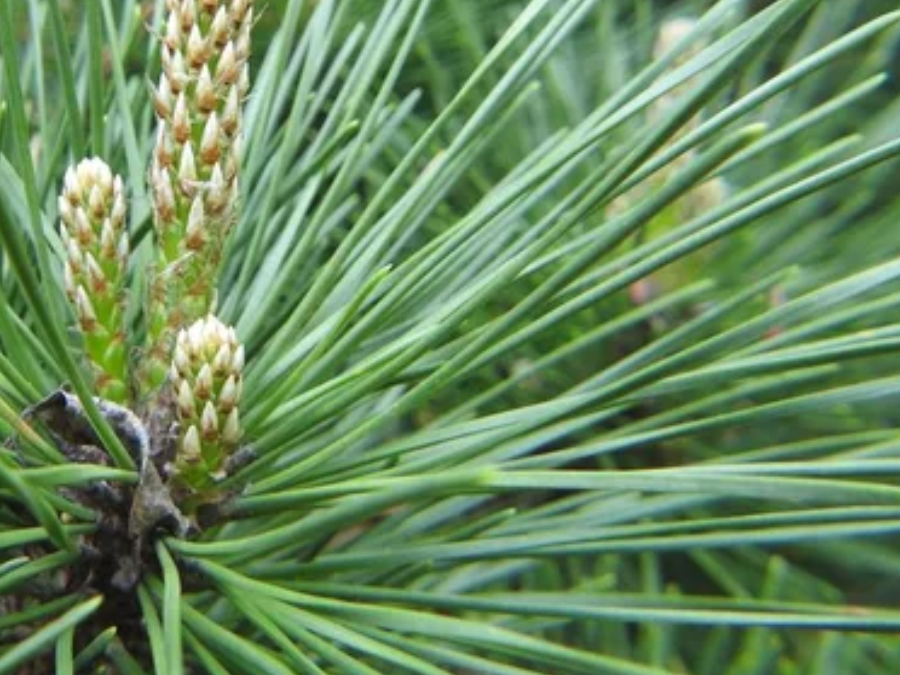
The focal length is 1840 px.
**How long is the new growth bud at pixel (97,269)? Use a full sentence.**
The actual length of the new growth bud at pixel (97,269) is close to 2.5 centimetres.

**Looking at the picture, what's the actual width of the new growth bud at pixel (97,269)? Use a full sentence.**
Edge to edge, the new growth bud at pixel (97,269) spans 0.6 centimetres.

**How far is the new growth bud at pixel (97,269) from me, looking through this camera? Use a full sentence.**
From the lens, the new growth bud at pixel (97,269) is about 19.0 centimetres away.

